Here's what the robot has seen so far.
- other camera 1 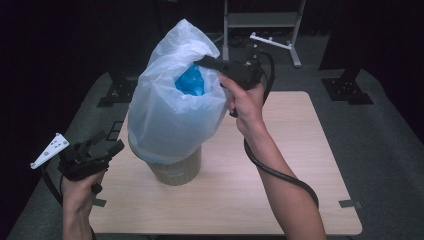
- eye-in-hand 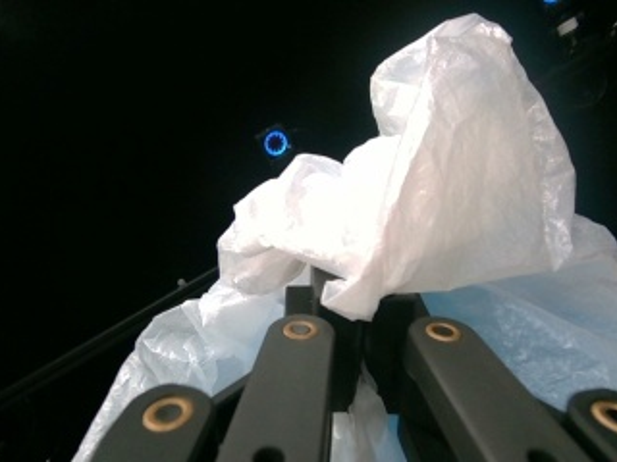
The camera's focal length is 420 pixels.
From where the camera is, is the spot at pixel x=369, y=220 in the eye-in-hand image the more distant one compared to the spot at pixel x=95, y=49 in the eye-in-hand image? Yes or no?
no
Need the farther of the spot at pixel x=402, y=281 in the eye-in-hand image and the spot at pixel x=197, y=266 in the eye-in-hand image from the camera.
spot at pixel x=197, y=266 in the eye-in-hand image
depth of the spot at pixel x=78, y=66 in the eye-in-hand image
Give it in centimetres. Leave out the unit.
84.4
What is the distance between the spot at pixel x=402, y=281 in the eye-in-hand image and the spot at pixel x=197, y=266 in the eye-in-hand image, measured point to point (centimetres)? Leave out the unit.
90.7
